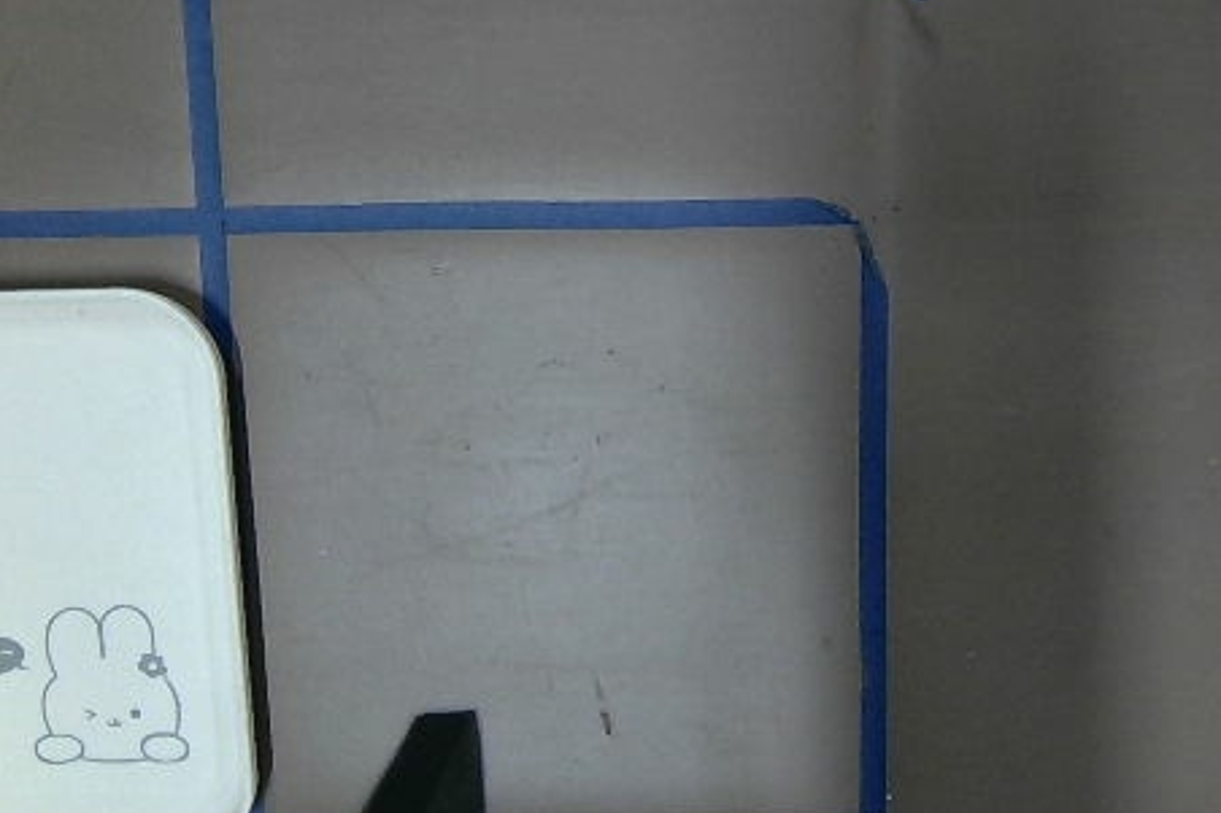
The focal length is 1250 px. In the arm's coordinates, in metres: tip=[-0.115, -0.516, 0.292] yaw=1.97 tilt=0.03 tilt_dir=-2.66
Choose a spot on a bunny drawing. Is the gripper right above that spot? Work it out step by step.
Bunny drawing: pixel (109, 700)
Where the gripper would land: (821, 373)
Offset right in the image ≈ -0.274 m
Offset up in the image ≈ -0.122 m
Image right, in the arm's axes = (cos(yaw), sin(yaw)) = (cos(1.97), sin(1.97)) = (-0.389, 0.921)
Image up, in the arm's axes = (-sin(yaw), cos(yaw)) = (-0.921, -0.389)
Move = offset right · image right + offset up · image up = -0.274 · (-0.389, 0.921) + (-0.122) · (-0.921, -0.389) = (0.219, -0.205) m
New position = tip + move = (-0.115, -0.516) + (0.219, -0.205) = (0.104, -0.721) m
Length of the move = √(0.219² + (-0.205)²) = 0.300 m
Lined up (within 0.02 m)? 0.300 ≥ 0.02, so no
